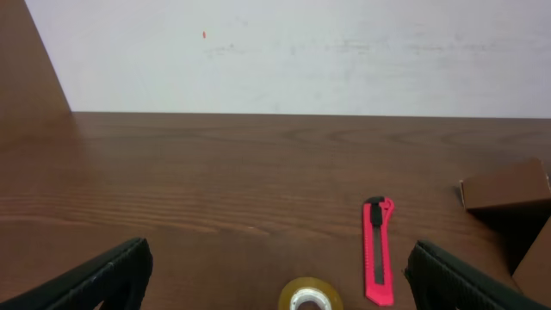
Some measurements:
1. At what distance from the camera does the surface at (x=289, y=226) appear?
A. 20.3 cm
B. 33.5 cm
B
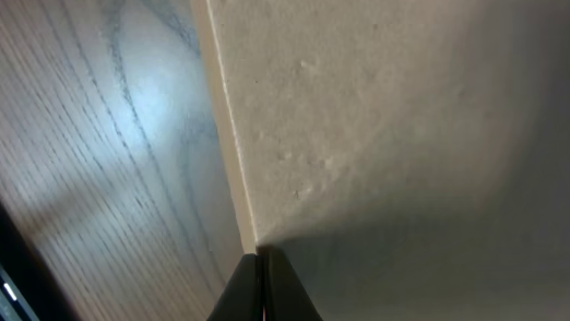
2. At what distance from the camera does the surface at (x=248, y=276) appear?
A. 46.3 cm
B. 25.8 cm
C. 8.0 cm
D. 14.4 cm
C
